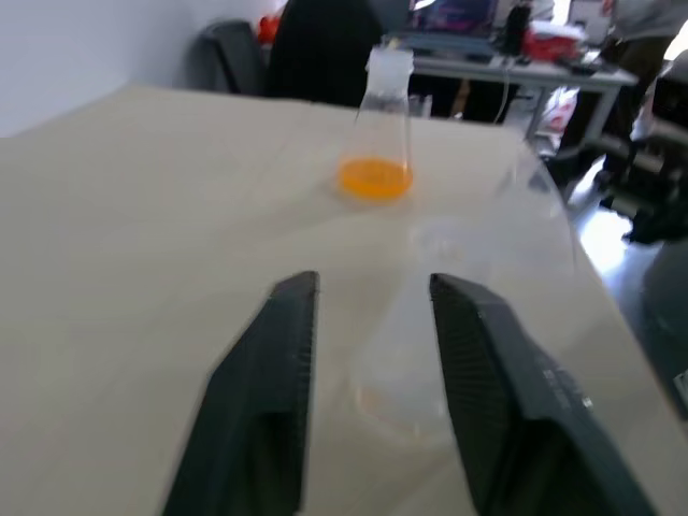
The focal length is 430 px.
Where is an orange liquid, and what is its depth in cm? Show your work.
Location: (369, 177)
Opposite edges: (338, 178), (412, 178)
Span in pixels = 412 - 338 = 74 px
True span ~ 8.8 cm
Depth = focal length * true span / span in pixels = 430 * 8.8 / 74 = 51.1 cm
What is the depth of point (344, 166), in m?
0.50
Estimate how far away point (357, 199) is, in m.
0.51
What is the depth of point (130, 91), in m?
0.80
